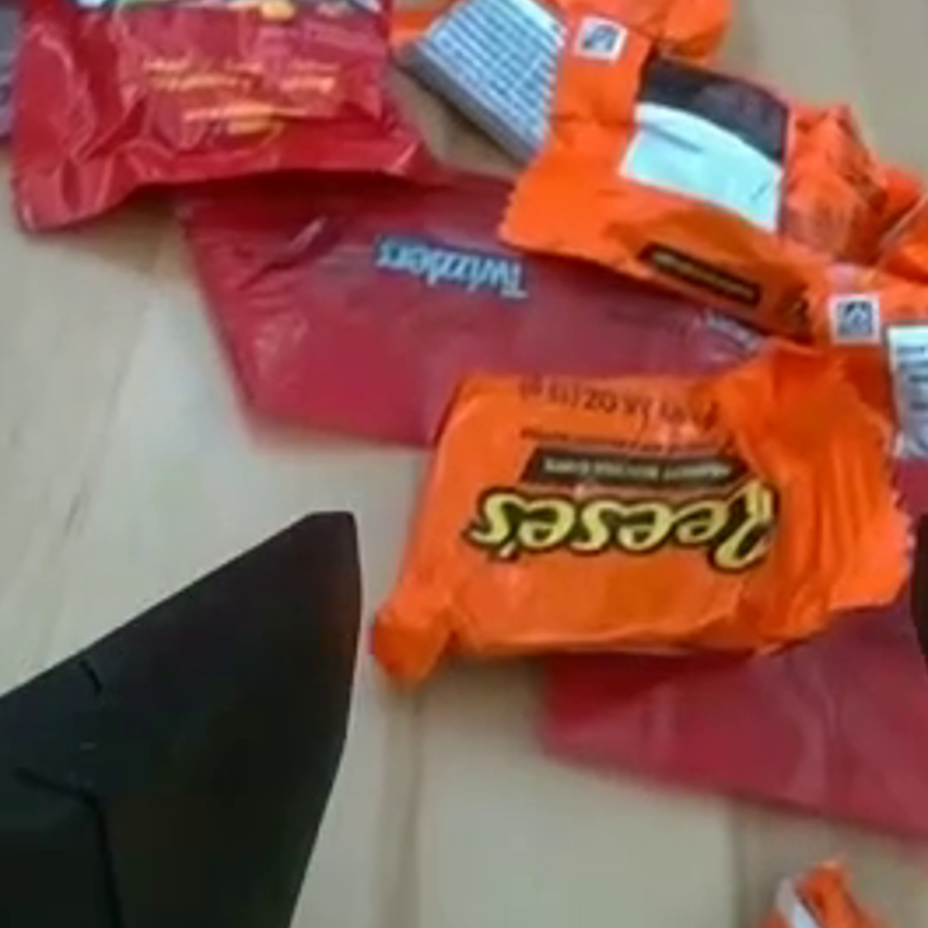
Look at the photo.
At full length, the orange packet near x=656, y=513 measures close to 6.4 cm.
